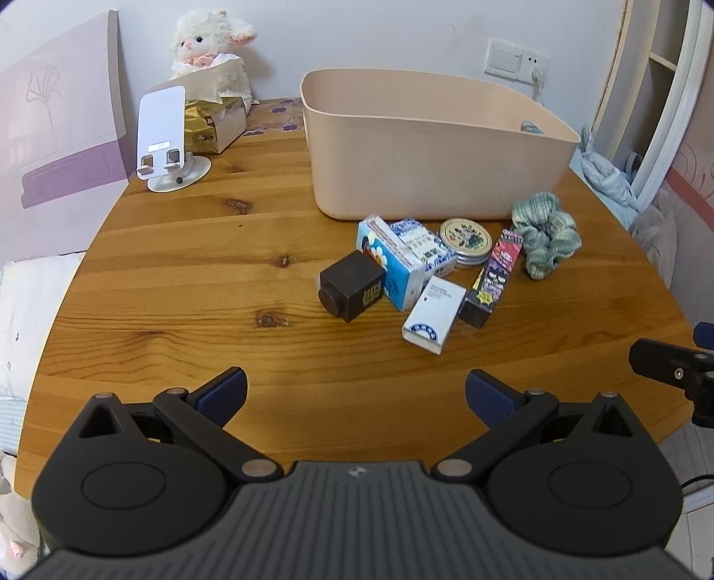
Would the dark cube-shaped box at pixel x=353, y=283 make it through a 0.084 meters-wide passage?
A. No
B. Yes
B. Yes
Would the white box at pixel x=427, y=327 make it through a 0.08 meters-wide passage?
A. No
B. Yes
B. Yes
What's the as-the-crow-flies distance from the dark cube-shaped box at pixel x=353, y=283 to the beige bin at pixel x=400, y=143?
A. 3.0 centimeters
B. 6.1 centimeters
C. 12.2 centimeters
C. 12.2 centimeters
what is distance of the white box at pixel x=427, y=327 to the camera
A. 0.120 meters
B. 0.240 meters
B. 0.240 meters
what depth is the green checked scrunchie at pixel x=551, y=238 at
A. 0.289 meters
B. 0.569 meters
A. 0.289 meters
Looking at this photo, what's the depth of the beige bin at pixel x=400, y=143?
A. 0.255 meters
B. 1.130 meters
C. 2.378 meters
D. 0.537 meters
A. 0.255 meters
